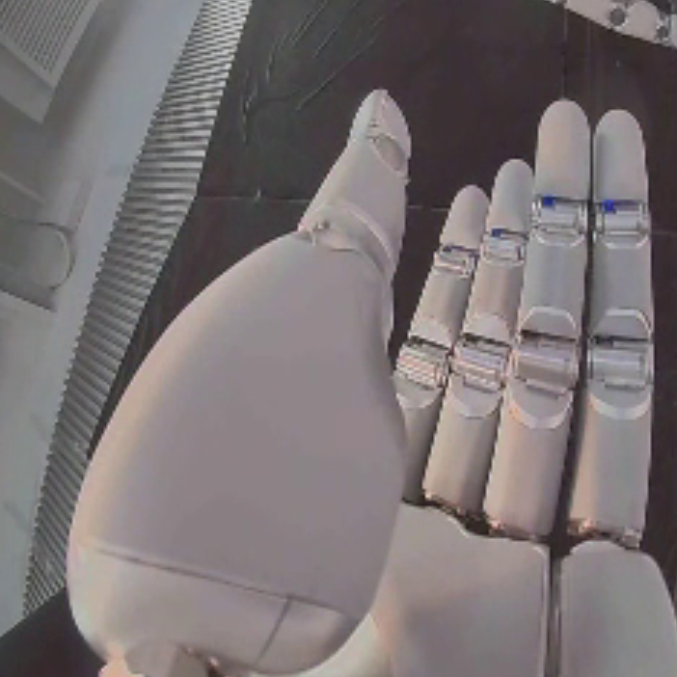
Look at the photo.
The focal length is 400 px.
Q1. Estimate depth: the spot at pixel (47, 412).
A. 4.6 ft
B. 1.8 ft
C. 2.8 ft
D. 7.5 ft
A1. A. 4.6 ft

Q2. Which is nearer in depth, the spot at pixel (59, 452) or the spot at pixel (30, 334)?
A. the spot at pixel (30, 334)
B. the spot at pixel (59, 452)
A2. B. the spot at pixel (59, 452)

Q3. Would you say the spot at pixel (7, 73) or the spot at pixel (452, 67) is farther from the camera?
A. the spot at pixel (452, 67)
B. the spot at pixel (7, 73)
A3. B. the spot at pixel (7, 73)

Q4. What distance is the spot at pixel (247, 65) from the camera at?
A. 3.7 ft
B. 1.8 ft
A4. A. 3.7 ft

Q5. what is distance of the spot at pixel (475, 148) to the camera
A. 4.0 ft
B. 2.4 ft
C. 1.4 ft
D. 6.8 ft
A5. B. 2.4 ft

